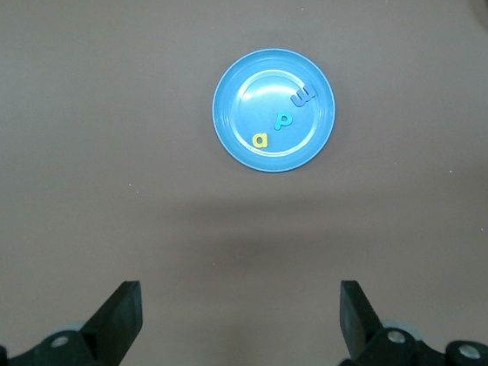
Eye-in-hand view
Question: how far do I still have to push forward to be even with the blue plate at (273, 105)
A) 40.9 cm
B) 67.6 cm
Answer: A

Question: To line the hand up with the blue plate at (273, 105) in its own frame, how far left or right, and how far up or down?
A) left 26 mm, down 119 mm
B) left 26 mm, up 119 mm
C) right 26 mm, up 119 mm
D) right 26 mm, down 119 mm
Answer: C

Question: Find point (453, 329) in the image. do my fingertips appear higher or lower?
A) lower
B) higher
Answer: B

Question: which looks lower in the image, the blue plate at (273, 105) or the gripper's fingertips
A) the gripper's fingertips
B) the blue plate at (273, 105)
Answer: A

